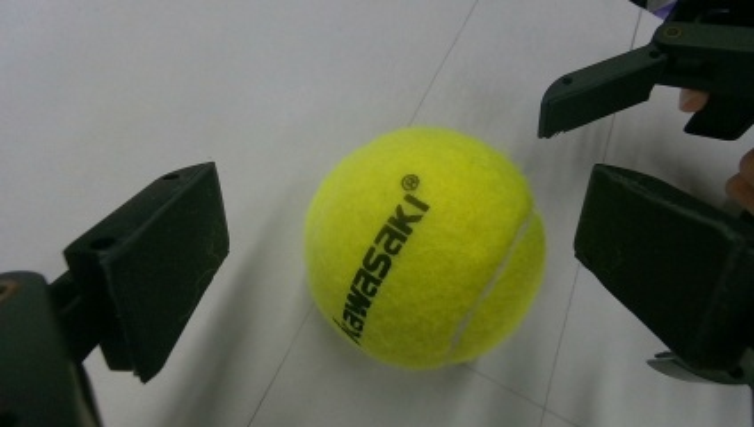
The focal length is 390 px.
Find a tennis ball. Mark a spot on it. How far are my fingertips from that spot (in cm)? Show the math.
Where the fingertips would meet: pixel (393, 196), depth ≈ 10.8 cm
Tennis ball: pixel (425, 233), depth ≈ 8.2 cm
Ahead = object depth - fingertip depth = 8.2 - 10.8 = -2.6 cm
Right of the fingertips ≈ 0.6 cm
Down from the fingertips ≈ 0.9 cm
Total distance = √(ahead² + right² + down²) = √((-2.6)² + 0.6² + 0.9²) = 2.8 cm
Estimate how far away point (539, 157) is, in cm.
18.3
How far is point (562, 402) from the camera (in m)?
0.145
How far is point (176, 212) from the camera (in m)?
0.074
